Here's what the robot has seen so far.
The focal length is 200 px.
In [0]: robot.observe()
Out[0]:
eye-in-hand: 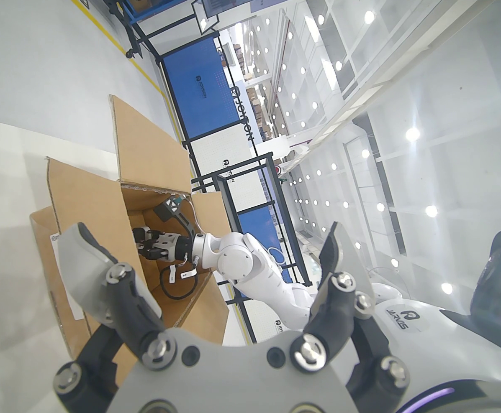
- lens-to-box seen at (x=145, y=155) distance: 0.3m
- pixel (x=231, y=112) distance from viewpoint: 3.3m
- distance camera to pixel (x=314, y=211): 6.8m
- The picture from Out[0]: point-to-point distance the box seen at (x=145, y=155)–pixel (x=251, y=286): 0.3m
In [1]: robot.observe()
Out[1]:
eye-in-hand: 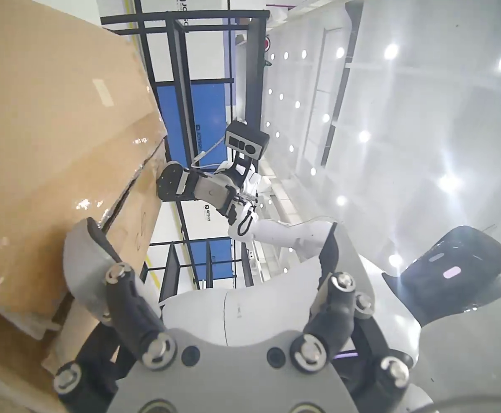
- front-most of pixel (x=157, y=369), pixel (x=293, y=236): pixel (x=157, y=369)
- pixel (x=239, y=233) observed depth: 0.4m
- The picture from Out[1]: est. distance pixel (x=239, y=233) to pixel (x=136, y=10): 3.0m
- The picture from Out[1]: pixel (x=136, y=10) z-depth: 2.0m
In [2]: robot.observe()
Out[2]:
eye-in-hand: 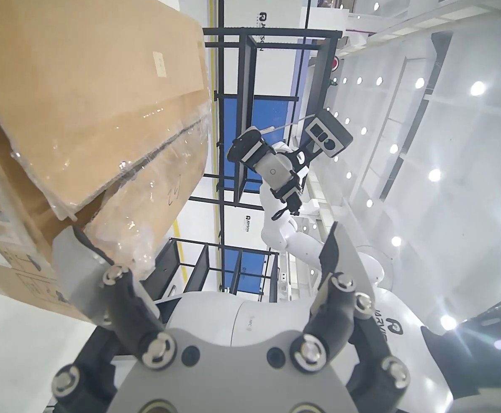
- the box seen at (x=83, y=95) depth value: 0.1m
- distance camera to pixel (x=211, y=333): 0.5m
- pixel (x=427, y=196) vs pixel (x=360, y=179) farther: pixel (x=360, y=179)
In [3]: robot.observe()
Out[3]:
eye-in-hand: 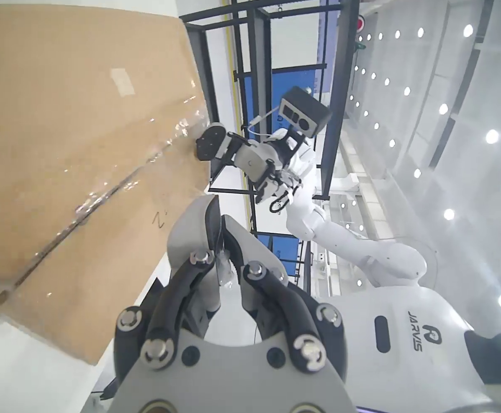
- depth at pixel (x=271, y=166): 0.3m
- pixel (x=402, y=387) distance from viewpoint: 0.3m
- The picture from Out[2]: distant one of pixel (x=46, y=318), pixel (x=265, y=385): pixel (x=46, y=318)
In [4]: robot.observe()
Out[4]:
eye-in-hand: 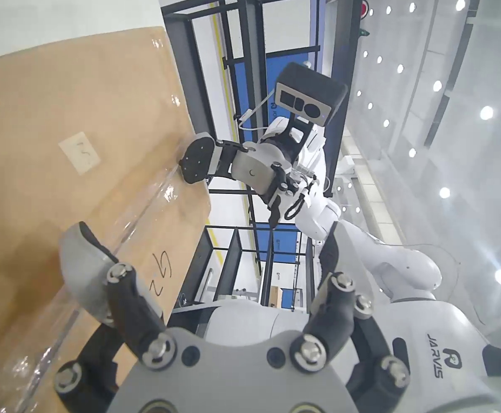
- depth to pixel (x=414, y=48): 3.9m
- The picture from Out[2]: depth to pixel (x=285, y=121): 2.9m
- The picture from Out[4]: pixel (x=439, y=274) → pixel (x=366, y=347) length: 0.6m
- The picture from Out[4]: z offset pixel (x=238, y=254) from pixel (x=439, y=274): 1.3m
